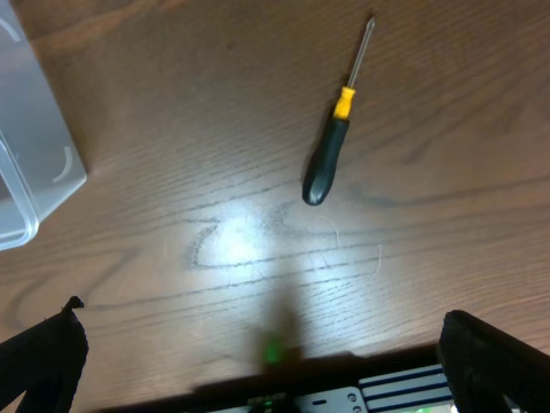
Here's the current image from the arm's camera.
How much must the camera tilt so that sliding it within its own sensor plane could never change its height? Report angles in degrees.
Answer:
24
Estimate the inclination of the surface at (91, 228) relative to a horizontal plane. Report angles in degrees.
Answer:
0
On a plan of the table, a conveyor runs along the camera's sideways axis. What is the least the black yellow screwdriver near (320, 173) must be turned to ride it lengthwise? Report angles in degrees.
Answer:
74
